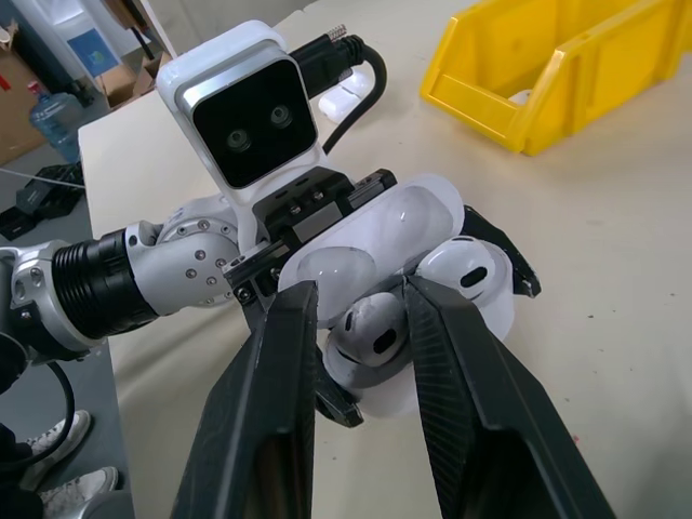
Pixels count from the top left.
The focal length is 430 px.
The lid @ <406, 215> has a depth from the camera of 119 mm.
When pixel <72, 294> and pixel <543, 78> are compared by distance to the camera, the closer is pixel <72, 294>.
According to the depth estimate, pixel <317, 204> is 169 mm from the camera.
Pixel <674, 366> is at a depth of 194 mm.
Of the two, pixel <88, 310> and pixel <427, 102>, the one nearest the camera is pixel <88, 310>.
